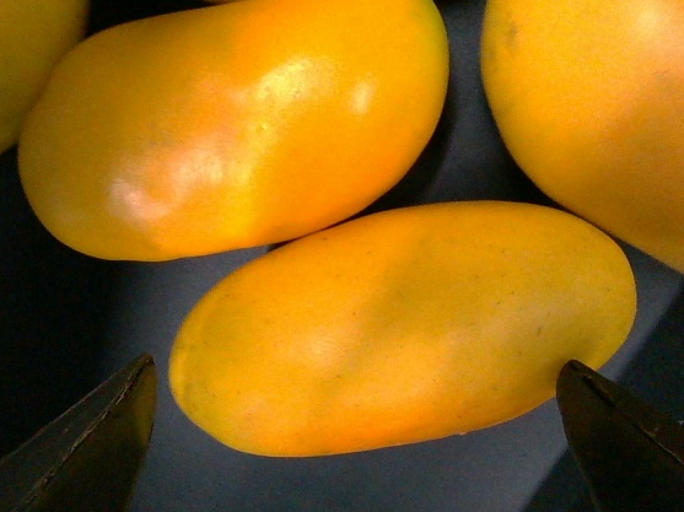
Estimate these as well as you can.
Left/right offset of the yellow-orange mango with respect to the end effector? 9 mm right.
Homework: in the wrist camera image, how far above or below the gripper axis is the yellow-orange mango? 10 mm up.
